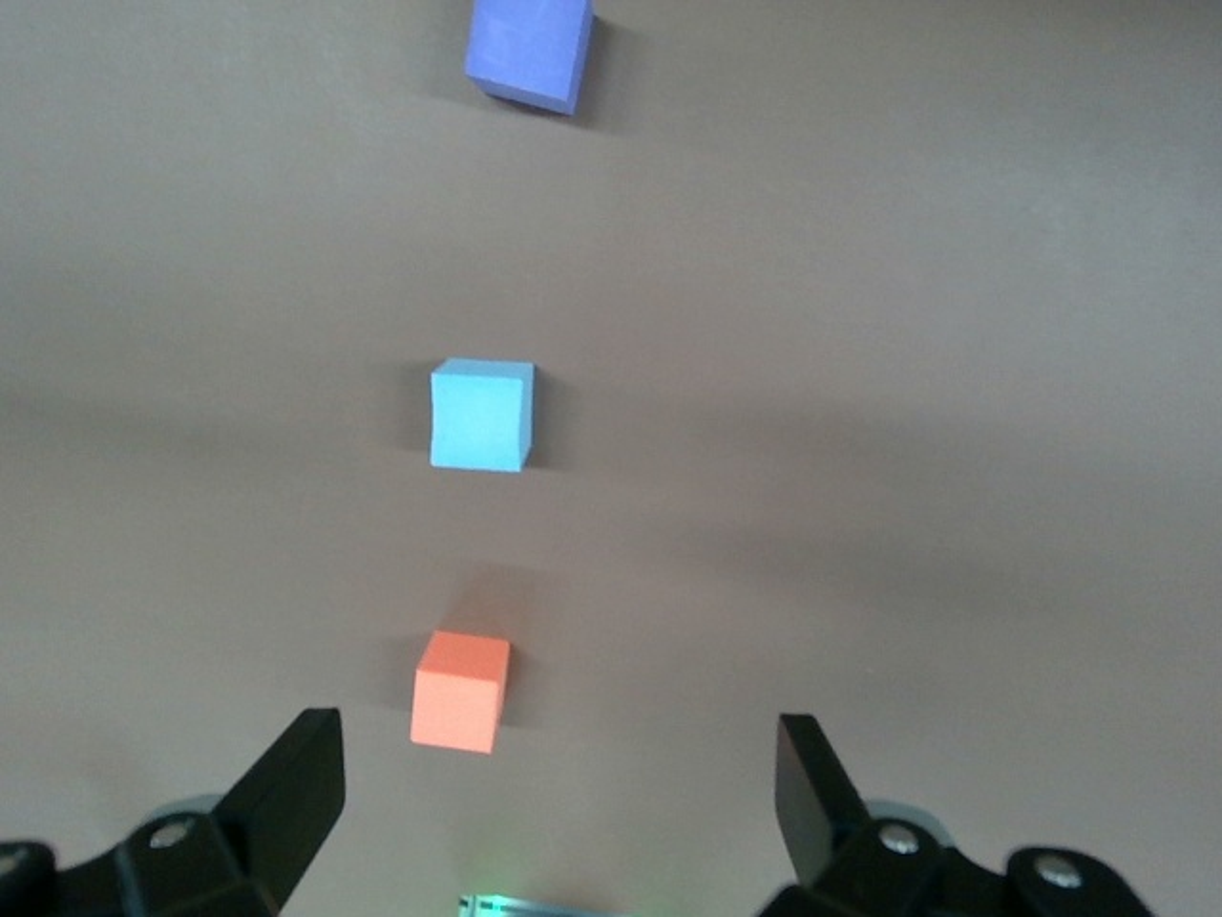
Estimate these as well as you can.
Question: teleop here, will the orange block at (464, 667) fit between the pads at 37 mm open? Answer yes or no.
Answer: No

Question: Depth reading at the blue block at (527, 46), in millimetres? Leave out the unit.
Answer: 411

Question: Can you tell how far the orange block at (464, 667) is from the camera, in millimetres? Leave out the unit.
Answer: 552

